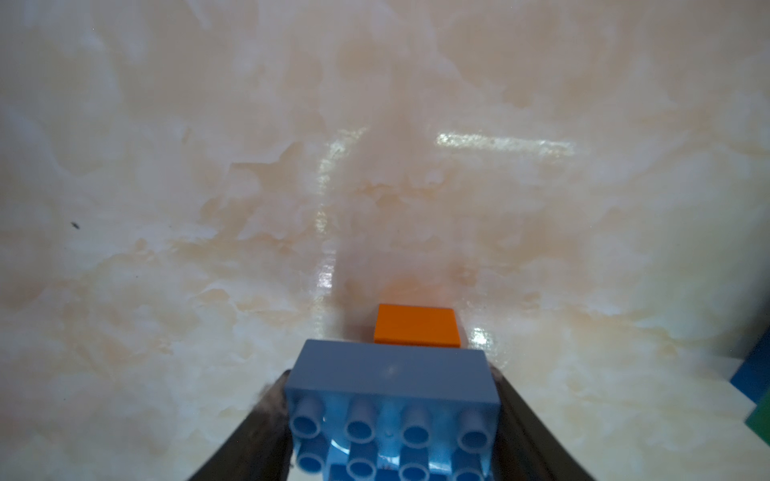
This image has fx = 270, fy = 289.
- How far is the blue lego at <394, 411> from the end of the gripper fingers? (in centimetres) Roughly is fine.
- 2cm from the fingertips.
